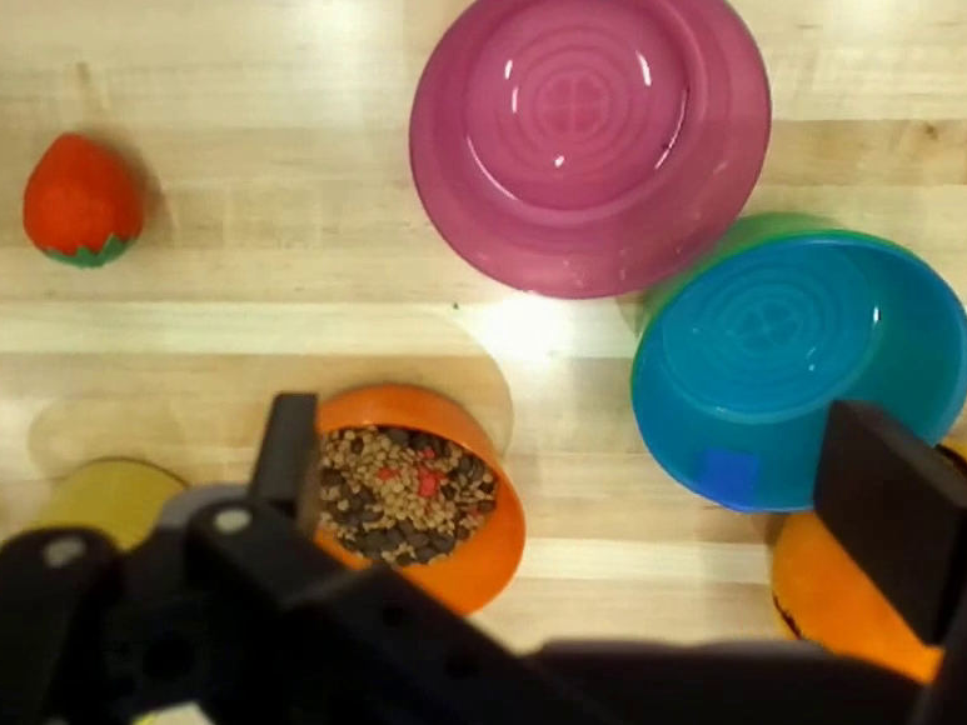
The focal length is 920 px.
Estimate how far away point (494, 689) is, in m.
0.079
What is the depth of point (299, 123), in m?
0.361
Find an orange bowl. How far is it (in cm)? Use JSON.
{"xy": [477, 549], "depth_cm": 43.1}
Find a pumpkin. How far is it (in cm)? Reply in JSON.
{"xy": [835, 591], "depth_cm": 38.5}
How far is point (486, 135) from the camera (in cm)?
34.8
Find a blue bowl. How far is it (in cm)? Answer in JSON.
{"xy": [764, 324], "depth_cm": 38.3}
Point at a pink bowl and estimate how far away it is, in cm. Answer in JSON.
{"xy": [584, 119], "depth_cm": 34.6}
